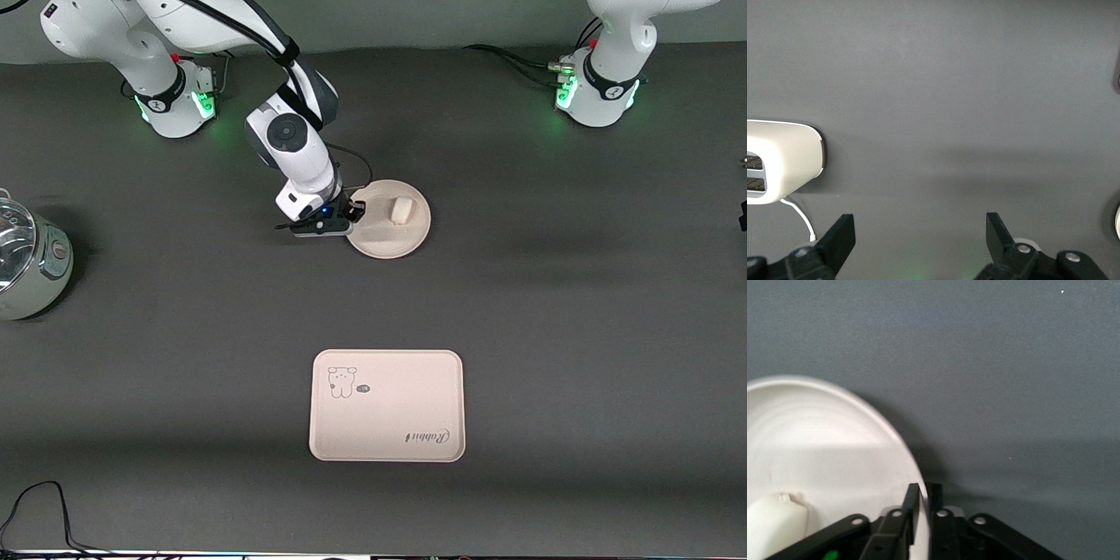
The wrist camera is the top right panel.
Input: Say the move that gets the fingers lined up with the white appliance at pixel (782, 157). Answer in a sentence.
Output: Lining the jaws up with the white appliance at pixel (782, 157) requires a translation of 26.8 cm to the left and 1.3 cm up.
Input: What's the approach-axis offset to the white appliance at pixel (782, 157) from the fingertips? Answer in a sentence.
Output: In the pointing direction, the distance still to close between the jaws and the white appliance at pixel (782, 157) is 24.4 cm.
